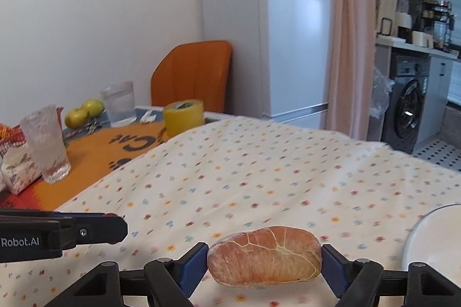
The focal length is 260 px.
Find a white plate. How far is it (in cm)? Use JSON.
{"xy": [458, 231], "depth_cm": 20.0}
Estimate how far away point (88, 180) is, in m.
0.35
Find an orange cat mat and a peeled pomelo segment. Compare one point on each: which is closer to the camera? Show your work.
Orange cat mat: at (126, 145), depth: about 44.9 cm
Peeled pomelo segment: at (263, 257), depth: about 13.1 cm
Comparison: 13.1 < 44.9
Closer to the camera: peeled pomelo segment
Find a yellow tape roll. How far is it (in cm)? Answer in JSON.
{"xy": [184, 117], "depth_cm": 45.0}
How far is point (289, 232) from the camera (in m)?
0.14
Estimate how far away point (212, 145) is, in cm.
40.3
